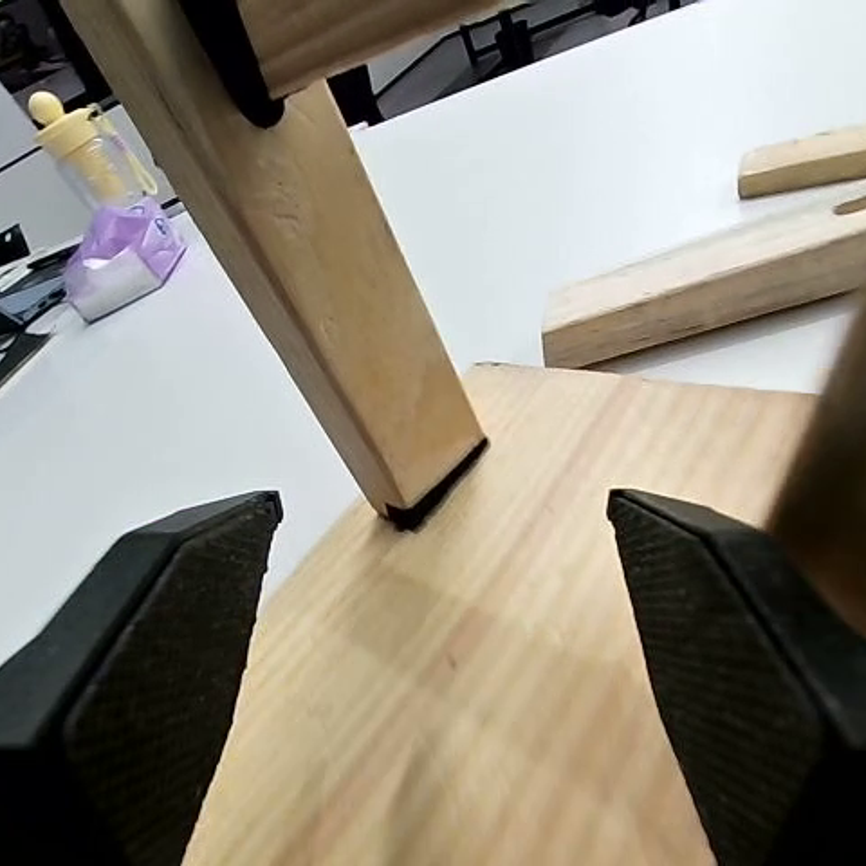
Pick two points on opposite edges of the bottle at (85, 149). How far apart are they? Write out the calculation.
Real size: about 8.3 cm
Opposite edges: (59, 170), (113, 128)
Apparent size = sqrt((113 - 59)^2 + (170 - 128)^2) = 68 px
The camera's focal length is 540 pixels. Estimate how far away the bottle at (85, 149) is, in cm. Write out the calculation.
Distance from the camera = focal length * real size / apparent size = 540 * 8.3 / 68 = 65.9 cm
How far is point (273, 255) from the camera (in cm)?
12.6
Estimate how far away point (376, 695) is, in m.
0.136
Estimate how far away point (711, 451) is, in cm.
14.7
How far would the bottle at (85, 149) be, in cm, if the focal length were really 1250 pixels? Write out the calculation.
Distance from the camera = focal length * real size / apparent size = 1250 * 8.3 / 68 = 152.6 cm
